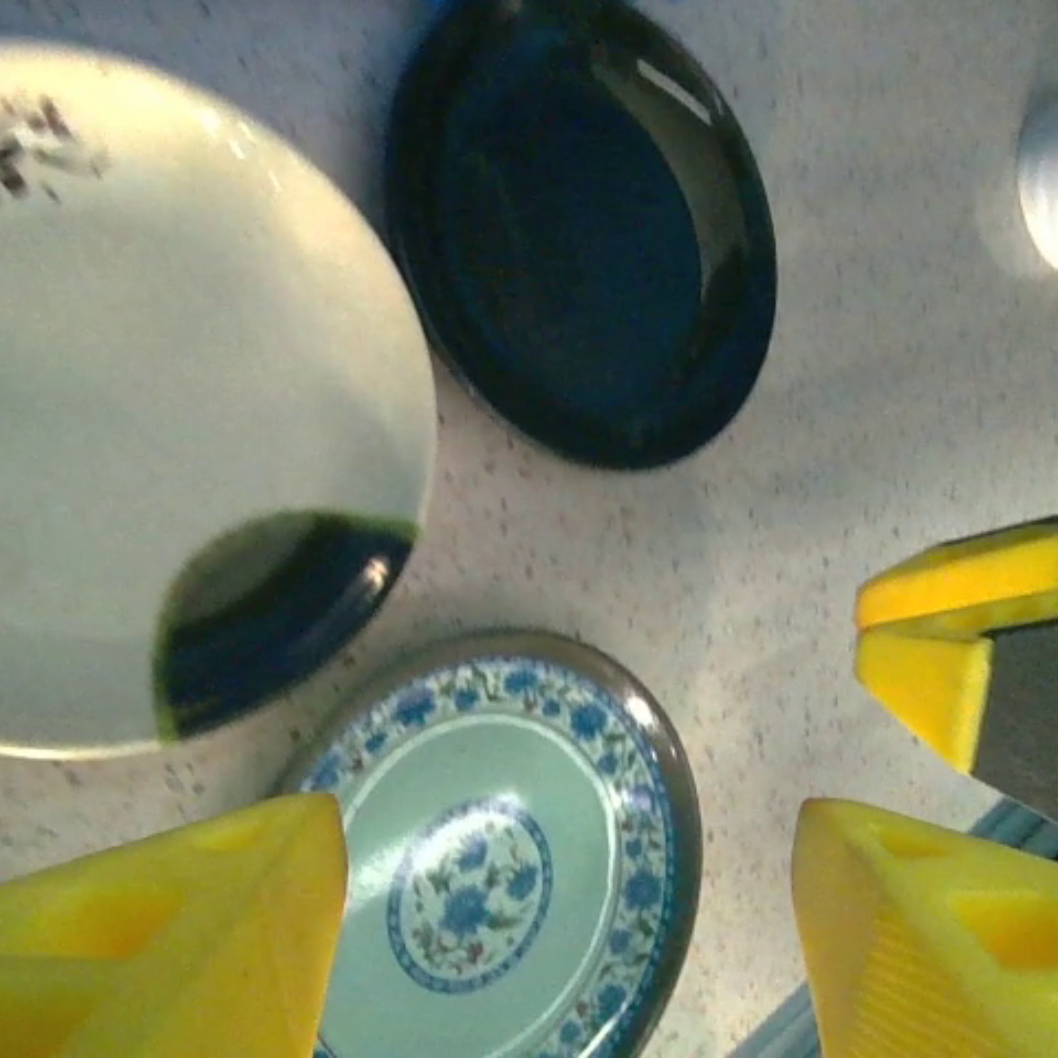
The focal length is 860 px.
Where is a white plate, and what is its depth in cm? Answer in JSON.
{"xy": [137, 342], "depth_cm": 20.1}
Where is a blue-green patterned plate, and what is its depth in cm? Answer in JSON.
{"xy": [508, 781], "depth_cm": 25.5}
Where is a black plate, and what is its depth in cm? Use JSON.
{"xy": [583, 236], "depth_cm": 27.4}
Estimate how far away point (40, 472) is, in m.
0.19
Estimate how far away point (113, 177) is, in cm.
19.6
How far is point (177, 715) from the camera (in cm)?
19.1
